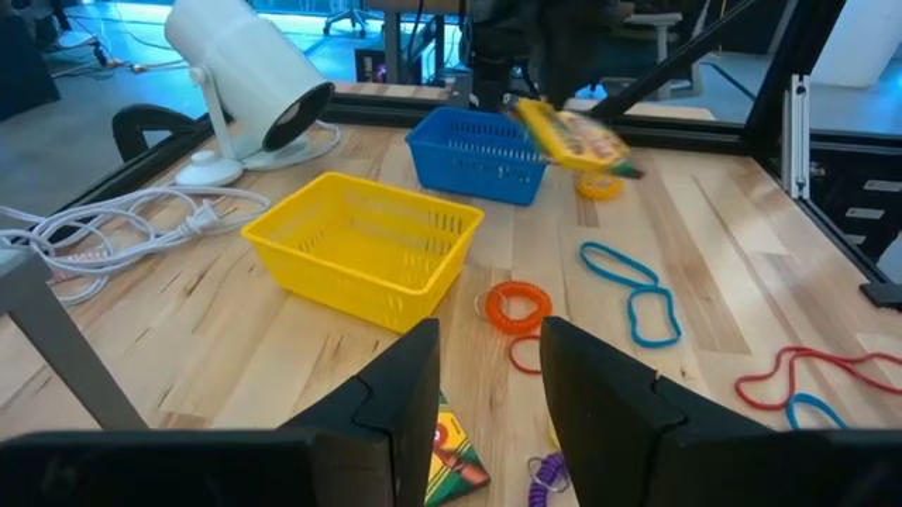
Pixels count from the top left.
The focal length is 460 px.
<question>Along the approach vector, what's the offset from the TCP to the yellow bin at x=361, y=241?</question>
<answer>30.2 cm.</answer>
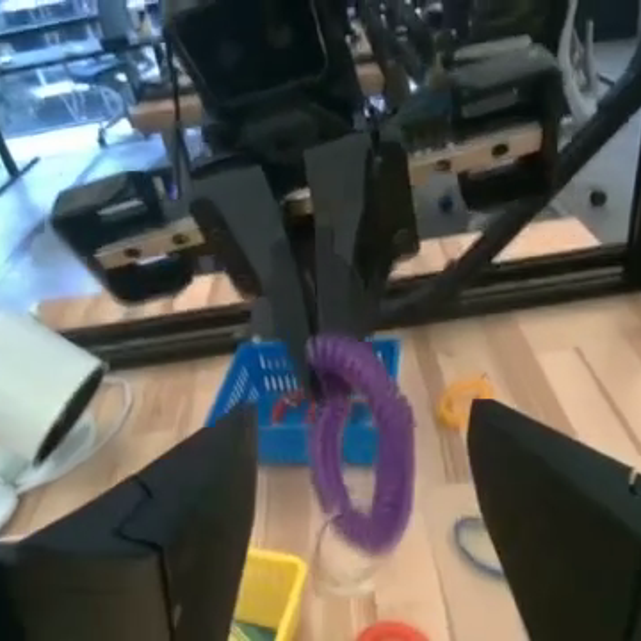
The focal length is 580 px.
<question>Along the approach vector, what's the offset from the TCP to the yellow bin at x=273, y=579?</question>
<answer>19.0 cm.</answer>
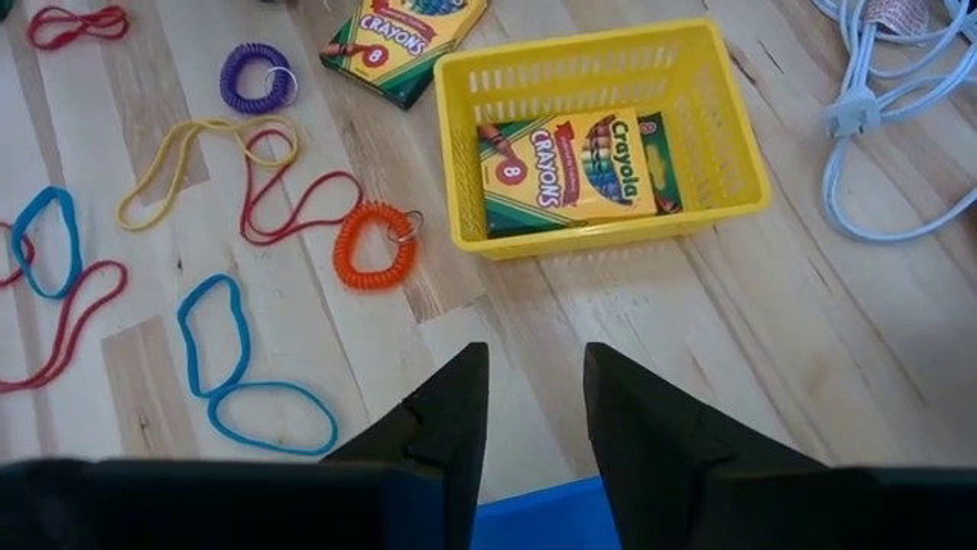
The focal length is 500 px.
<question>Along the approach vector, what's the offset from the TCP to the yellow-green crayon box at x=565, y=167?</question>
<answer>20.0 cm.</answer>
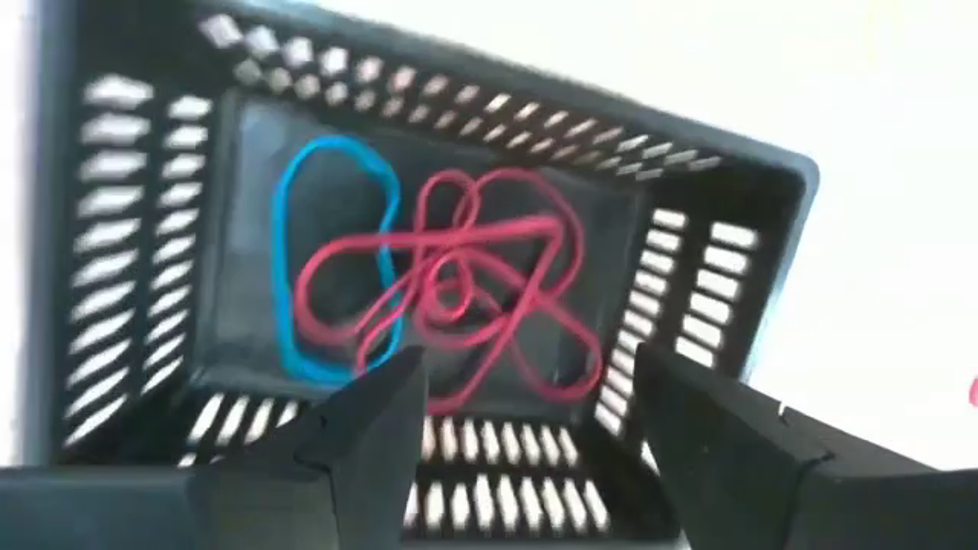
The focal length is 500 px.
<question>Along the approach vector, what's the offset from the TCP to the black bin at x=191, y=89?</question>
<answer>2.5 cm.</answer>
